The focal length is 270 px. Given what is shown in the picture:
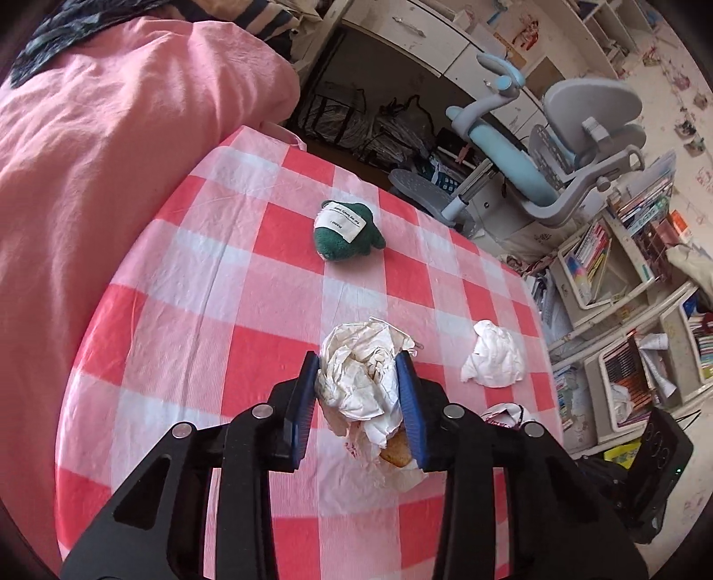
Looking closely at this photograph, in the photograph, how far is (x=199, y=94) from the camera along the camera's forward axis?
19.5cm

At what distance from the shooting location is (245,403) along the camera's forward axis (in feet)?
0.42

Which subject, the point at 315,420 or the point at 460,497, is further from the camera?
the point at 315,420

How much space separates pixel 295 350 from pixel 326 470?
7.4 centimetres

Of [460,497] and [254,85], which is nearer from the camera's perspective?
[460,497]

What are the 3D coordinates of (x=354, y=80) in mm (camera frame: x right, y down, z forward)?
(-3, -1089, 1130)

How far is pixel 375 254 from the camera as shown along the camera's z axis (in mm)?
242

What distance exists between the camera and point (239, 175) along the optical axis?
0.20 m

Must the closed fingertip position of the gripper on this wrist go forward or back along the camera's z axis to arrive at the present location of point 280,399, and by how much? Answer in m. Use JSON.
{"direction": "back", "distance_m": 0.043}

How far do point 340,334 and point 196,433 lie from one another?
80 millimetres

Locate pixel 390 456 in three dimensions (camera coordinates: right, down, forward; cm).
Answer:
(1.6, 7.6, 10.9)

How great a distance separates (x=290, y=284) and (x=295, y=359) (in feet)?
0.17

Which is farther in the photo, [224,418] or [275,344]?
[275,344]

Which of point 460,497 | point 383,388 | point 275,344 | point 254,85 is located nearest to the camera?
point 460,497

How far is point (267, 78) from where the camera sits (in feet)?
0.93

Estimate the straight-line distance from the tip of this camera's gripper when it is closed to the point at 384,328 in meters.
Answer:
0.02

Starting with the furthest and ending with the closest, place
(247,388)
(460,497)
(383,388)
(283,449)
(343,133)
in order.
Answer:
(343,133), (247,388), (383,388), (283,449), (460,497)

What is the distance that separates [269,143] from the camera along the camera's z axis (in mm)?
243

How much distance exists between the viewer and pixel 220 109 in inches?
8.52

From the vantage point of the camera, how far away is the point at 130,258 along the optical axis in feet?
0.41

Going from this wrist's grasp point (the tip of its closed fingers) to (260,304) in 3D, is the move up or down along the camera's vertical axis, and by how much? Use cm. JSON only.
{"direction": "up", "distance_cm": 2.6}

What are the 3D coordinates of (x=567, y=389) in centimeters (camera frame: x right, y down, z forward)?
(69.5, 32.3, 65.3)

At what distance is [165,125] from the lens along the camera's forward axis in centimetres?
15.3

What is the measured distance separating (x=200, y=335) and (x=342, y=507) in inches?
4.96

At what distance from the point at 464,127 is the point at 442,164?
0.71 meters

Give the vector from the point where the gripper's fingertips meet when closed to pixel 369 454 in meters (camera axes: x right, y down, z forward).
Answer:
(0.007, 0.039, -0.023)

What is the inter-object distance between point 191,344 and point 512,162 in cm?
70.6
